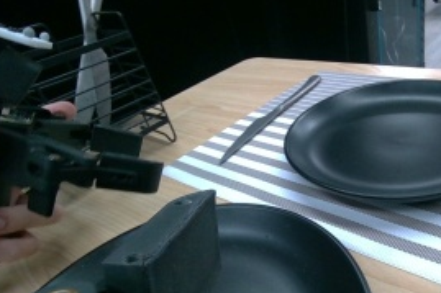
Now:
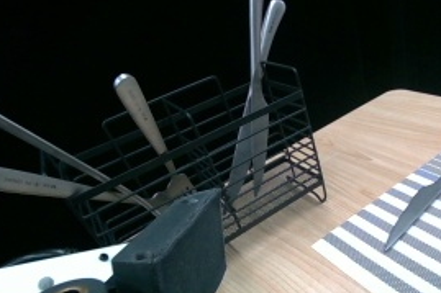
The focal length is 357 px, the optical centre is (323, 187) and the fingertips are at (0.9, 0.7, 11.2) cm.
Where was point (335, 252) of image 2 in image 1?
[178, 172]
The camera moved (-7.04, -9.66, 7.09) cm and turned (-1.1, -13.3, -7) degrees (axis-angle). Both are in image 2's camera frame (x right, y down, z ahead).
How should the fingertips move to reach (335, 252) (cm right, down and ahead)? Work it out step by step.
Same point in image 1: (178, 172)
Lens distortion: small
Without the rotation = (178, 172) rotated by (1.1, 13.3, 7) degrees = (270, 155)
Disparity in y = 155 - 252 = -97 px
Pixels from centre = 155 - 187 = -32 px
Depth = (focal length × move down - pixels from centre × move ahead) / disparity = (357 × (-9.66) - (-32) × 7.09) / (-97) = (-3448.62 - (-226.88)) / (-97) = -3221.74 / (-97) = 33.2 cm
Right of the camera = (x - centre x) × depth / focal length = (335 - 323) × 33.2 / 357 = 1.1 cm
Down from the camera = (y - centre y) × depth / focal length = (252 - 187) × 33.2 / 357 = 6.0 cm
Offset = (right, down, depth) - fingertips = (1.1, 6.0, 33.2) - (0.9, 0.7, 11.2) = (0.2, 5.3, 22.0) cm
Would closing now pinch that exact spot? no
